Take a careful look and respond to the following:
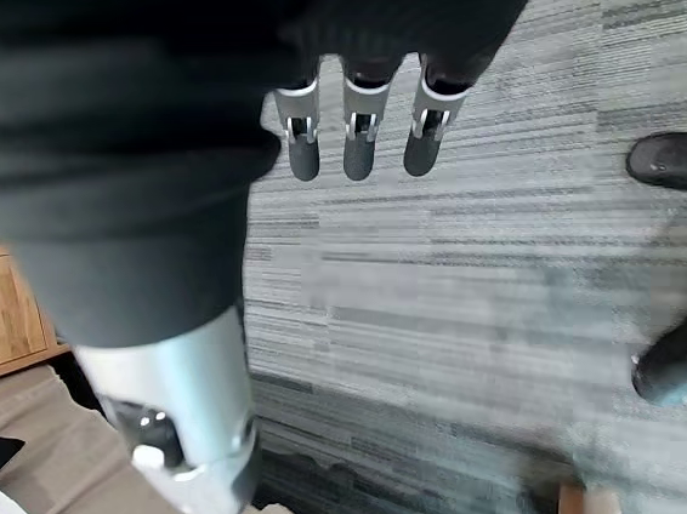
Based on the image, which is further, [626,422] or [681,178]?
[626,422]

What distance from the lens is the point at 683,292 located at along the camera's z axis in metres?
0.55

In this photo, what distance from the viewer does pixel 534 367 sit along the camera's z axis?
66.6 cm

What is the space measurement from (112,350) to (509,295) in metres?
0.69

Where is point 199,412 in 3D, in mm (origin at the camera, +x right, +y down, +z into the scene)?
(-34, 37, 84)

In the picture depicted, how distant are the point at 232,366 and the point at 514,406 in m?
0.74

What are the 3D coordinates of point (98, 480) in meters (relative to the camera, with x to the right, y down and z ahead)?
(-0.487, 0.446, 0.704)

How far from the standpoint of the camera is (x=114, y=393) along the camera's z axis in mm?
79

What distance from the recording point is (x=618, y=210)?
0.57 m

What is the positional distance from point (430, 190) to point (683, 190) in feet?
1.18

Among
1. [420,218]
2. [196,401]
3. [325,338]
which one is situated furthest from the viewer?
[325,338]

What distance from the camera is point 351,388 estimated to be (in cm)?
88.8

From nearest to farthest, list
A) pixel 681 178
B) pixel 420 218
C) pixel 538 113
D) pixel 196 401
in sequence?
pixel 196 401, pixel 681 178, pixel 538 113, pixel 420 218

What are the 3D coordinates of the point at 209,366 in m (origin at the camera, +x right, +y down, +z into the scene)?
(-0.031, 0.025, 0.082)

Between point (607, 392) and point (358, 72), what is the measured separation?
0.71 m

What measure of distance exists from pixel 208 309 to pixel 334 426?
0.96m

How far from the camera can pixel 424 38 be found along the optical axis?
7.2cm

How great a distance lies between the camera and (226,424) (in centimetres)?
9.0

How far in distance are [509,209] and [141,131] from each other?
66.9 cm

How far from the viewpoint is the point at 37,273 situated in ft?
0.24

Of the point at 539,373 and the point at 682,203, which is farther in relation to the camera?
the point at 539,373

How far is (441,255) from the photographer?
716 mm

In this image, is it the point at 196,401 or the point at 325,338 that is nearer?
the point at 196,401
